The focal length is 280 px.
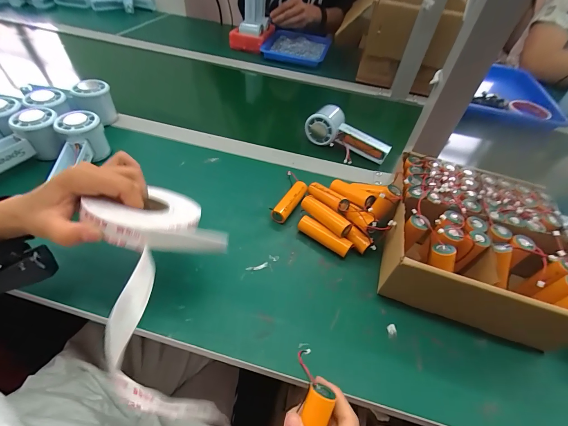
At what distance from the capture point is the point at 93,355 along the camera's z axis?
16.31 inches

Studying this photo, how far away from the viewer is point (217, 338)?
0.923 feet

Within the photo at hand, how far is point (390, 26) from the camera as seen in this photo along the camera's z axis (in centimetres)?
61.7

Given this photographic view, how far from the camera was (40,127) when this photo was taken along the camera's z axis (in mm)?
398

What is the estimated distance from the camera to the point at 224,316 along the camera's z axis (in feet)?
0.981

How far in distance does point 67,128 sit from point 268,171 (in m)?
0.289

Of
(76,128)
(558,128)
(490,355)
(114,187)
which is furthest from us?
(558,128)

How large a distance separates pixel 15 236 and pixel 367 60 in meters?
0.726

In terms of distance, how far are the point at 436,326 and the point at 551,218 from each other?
0.622 feet

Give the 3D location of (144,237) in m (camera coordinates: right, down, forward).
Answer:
(-0.116, 0.021, 0.235)

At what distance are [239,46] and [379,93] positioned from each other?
15.84 inches

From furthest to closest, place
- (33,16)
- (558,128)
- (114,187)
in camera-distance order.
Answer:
(33,16) → (558,128) → (114,187)

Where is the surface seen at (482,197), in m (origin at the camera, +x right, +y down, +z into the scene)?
(0.237, -0.018, 0.337)

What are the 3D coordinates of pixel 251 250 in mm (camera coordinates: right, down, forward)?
(-40, 47, 354)

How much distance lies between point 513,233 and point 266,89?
795mm

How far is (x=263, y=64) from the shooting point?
0.746 metres

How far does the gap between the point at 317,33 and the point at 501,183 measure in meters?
0.741

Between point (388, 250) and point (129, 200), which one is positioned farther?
point (388, 250)

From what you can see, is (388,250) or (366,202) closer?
(388,250)

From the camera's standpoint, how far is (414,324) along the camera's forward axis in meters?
0.307

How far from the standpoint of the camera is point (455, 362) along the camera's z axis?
0.284 meters

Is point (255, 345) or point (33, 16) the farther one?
point (33, 16)

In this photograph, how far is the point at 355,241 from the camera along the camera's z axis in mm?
354
